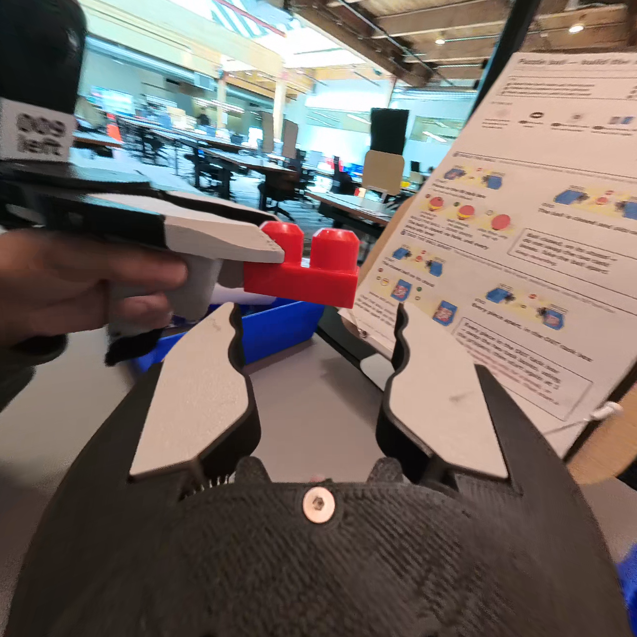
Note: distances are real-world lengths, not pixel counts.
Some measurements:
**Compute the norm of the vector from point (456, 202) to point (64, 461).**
0.527 m.

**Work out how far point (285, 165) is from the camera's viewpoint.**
3.505 m.

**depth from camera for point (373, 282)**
0.390 m.

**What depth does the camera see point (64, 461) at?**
0.260 m.

